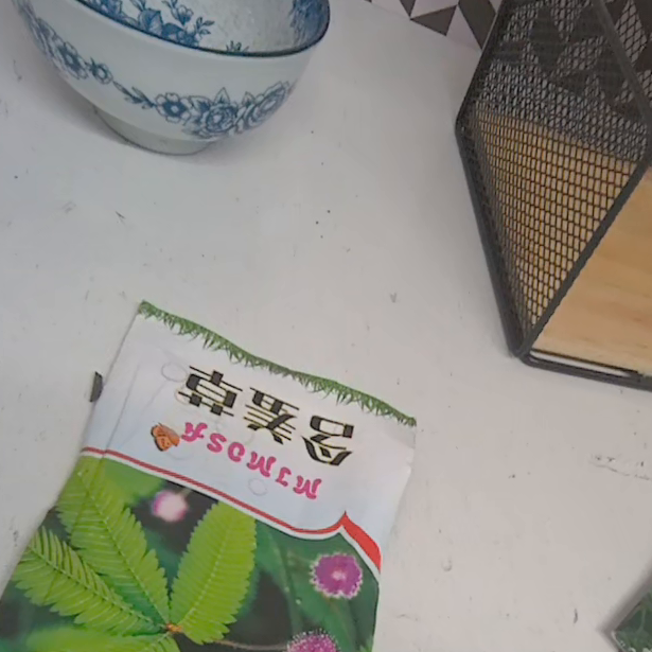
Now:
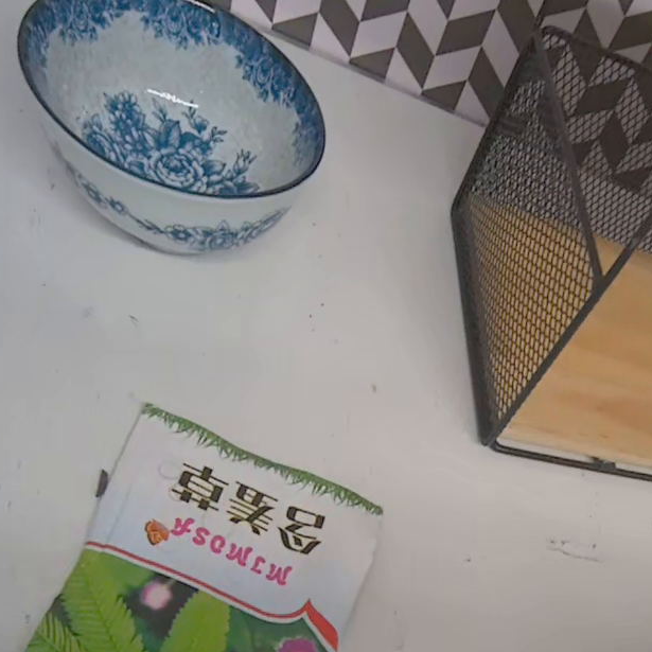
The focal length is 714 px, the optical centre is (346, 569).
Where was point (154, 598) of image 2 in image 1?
[167, 509]
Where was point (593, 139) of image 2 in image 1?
[589, 69]
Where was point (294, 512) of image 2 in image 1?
[318, 422]
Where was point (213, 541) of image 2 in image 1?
[231, 448]
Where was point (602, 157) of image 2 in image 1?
[599, 87]
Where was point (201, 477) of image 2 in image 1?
[211, 381]
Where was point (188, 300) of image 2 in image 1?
[182, 201]
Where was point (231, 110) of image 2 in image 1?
out of view
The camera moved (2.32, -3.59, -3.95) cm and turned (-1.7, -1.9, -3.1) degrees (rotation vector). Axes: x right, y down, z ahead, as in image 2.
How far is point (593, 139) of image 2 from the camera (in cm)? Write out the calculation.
Match in image 1: (589, 69)
Lens distortion: small, but non-square pixels can throw off triangulation
Estimated depth ≈ 49.0 cm
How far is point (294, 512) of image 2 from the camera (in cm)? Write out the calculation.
Match in image 1: (318, 422)
Lens distortion: small, but non-square pixels can throw off triangulation
Estimated depth ≈ 29.8 cm
